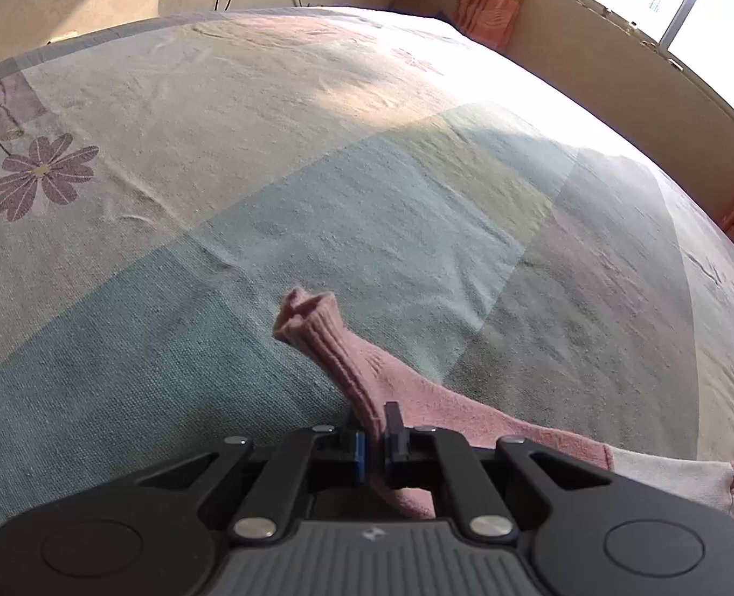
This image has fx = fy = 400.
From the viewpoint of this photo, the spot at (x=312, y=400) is 18.6 cm away.
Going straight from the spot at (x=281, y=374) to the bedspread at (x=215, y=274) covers 7.0 cm.
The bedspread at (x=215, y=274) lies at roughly 21.3 cm from the camera.
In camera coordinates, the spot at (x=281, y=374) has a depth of 18.9 cm.
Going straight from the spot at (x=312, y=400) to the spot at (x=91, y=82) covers 41.2 cm.
